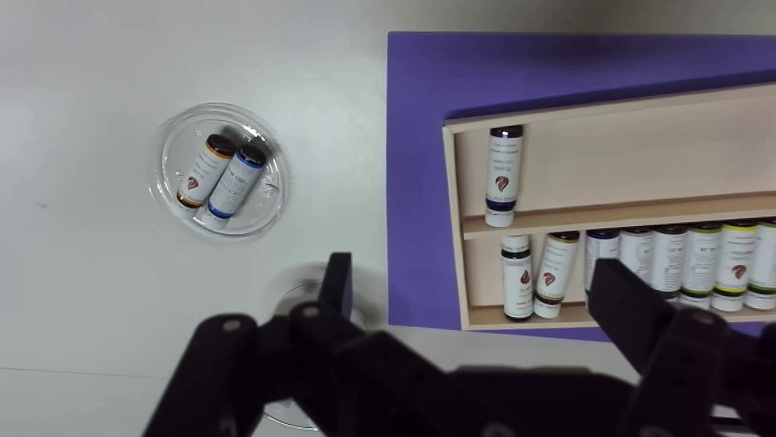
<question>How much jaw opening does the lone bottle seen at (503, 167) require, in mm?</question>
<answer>about 23 mm</answer>
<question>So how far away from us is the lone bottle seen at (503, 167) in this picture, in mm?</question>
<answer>about 329 mm</answer>
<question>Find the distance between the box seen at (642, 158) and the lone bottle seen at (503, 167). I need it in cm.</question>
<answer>about 10.9 cm</answer>
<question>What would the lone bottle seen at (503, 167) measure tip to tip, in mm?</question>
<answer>about 79 mm</answer>
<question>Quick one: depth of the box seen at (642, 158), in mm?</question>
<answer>about 338 mm</answer>
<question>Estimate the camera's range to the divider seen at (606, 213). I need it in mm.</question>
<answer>about 347 mm</answer>
